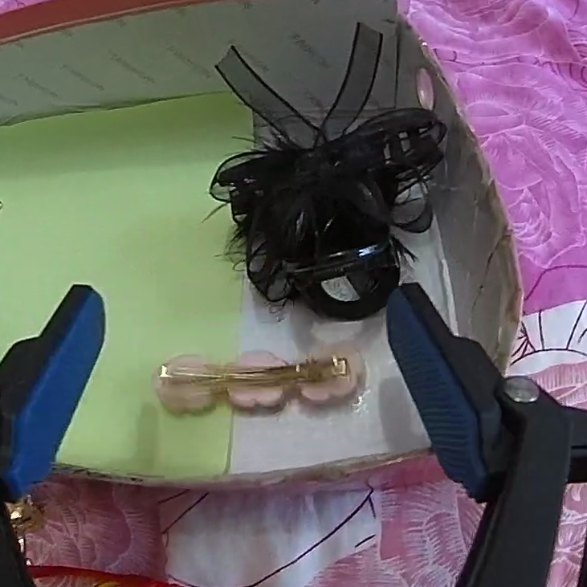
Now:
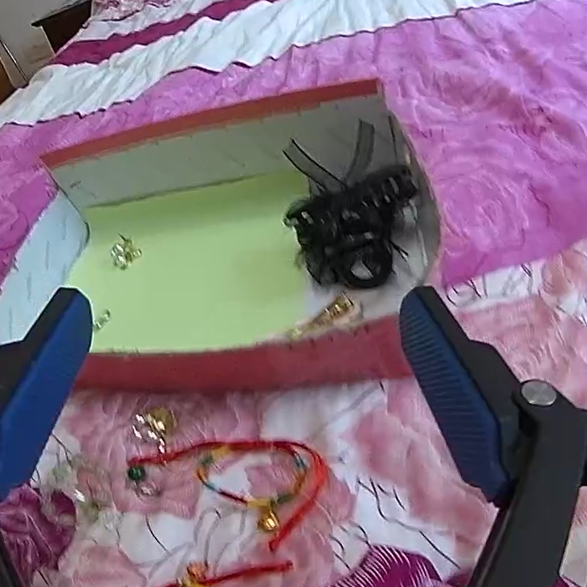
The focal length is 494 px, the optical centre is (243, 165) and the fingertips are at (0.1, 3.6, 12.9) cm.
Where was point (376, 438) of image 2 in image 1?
out of view
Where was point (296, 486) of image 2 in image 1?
out of view
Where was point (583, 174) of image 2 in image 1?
out of view
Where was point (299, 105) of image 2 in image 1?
out of view
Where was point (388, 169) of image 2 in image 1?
[397, 115]
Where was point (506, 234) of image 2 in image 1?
[568, 240]
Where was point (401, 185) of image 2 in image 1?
[416, 145]
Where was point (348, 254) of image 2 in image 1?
[323, 260]
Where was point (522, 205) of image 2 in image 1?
[585, 191]
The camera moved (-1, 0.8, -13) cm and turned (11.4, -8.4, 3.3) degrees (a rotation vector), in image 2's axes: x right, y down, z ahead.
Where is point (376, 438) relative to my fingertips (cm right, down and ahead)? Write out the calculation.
Same point in image 1: out of view, so can't triangulate
Depth ~ 19.1 cm
Right of the camera ~ 5.9 cm
Down from the camera ~ 12.2 cm
From the fingertips = (right, down, depth) - fingertips = (5.9, 12.2, 19.1) - (0.1, 3.6, 12.9) = (5.8, 8.6, 6.2) cm
Between the fingers? no
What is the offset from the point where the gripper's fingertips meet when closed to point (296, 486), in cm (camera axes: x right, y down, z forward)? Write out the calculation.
Same point in image 1: out of view, so can't triangulate
Depth ~ 18.4 cm
Right of the camera ~ 2.4 cm
Down from the camera ~ 14.2 cm
From the fingertips = (right, down, depth) - fingertips = (2.4, 14.2, 18.4) - (0.1, 3.6, 12.9) = (2.3, 10.6, 5.5) cm
Between the fingers? no
